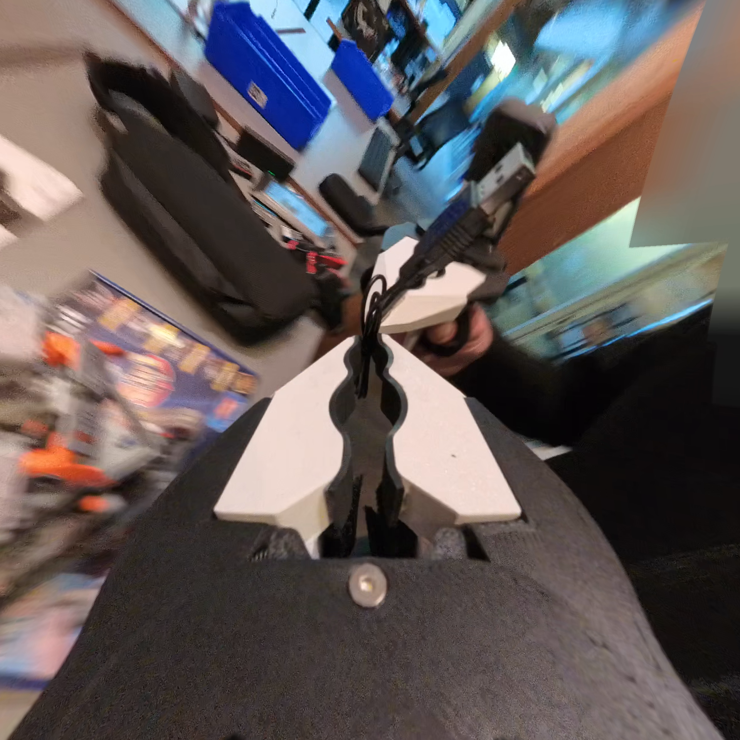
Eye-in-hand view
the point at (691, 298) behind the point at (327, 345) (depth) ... 2.3 metres
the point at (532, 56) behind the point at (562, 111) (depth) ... 0.7 metres
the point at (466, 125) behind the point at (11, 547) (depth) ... 2.9 metres
